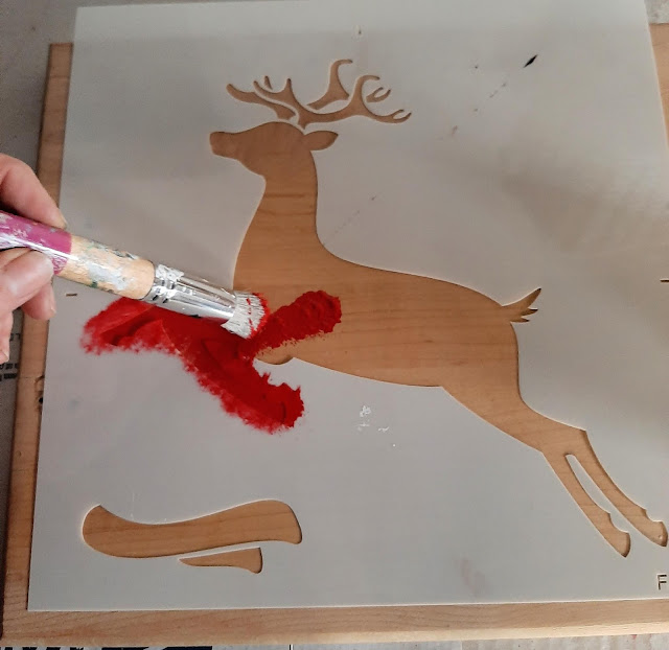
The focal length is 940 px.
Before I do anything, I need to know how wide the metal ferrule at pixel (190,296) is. Around 1.7 centimetres, I'd say.
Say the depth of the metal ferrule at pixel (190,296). Somewhere near 44.2 centimetres.
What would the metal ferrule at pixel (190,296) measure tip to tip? Maybe 4.0 centimetres.
